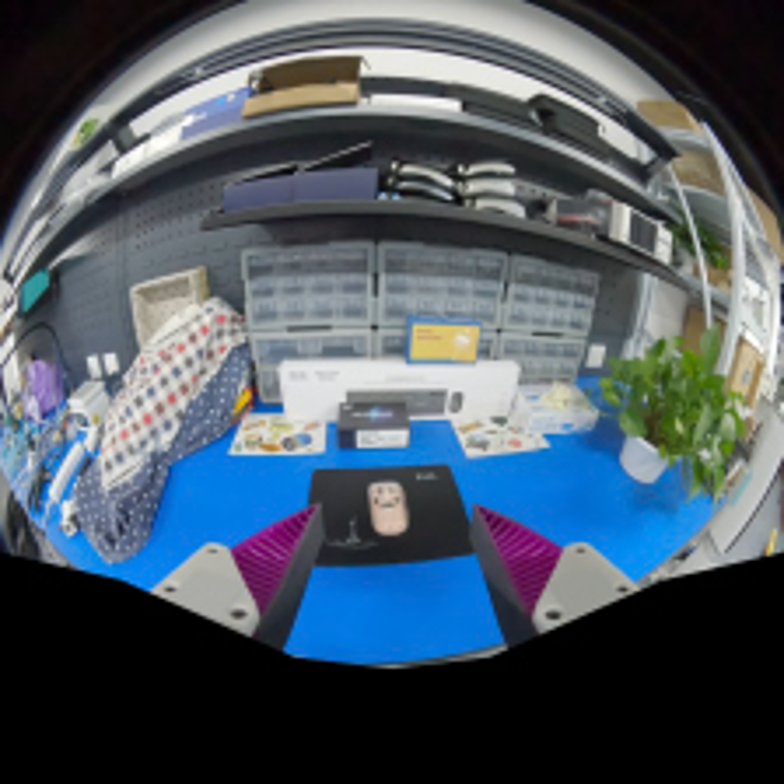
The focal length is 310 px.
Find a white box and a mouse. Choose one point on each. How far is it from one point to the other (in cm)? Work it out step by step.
White box: at (313, 386), depth: about 64.8 cm
Mouse: at (386, 498), depth: about 48.4 cm
Difference in the image plane: about 24.7 cm
Depth difference = 64.8 - 48.4 = 16.4 cm
Distance = sqrt(difference in the image plane^2 + depth difference^2) = sqrt(24.7^2 + 16.4^2) = 29.6 cm
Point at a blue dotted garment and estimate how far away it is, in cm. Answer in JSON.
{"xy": [211, 414], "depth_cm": 57.9}
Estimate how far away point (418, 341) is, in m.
0.617
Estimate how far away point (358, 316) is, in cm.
65.1
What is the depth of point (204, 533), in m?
0.395
